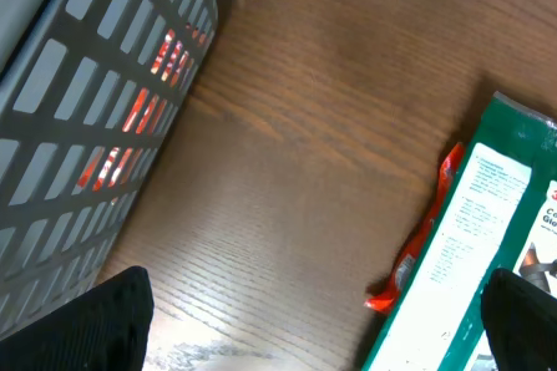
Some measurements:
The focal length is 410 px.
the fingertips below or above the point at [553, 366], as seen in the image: above
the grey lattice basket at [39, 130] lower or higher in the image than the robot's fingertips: higher
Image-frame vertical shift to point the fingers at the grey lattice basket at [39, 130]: up
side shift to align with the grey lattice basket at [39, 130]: left by 0.100 m
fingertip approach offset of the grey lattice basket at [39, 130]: 0.063 m
